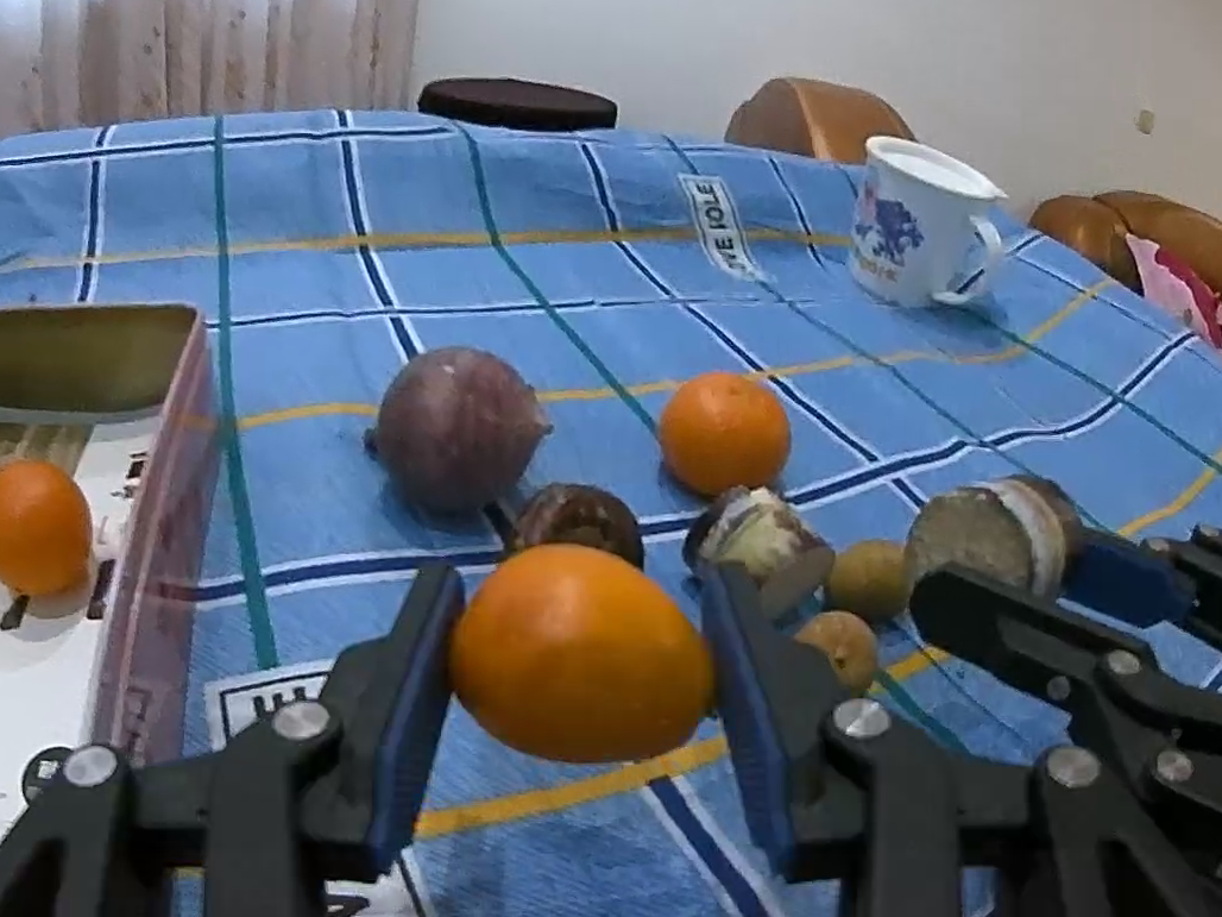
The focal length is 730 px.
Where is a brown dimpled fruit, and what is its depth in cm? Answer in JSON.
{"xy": [580, 522], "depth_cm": 18.7}
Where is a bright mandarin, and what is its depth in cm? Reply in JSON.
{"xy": [725, 433], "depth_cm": 23.9}
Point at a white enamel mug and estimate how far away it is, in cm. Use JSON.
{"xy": [919, 240], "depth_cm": 43.6}
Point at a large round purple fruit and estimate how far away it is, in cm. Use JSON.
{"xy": [458, 431], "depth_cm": 20.1}
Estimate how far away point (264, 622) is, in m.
0.171
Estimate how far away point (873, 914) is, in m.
0.049
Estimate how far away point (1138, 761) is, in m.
0.078
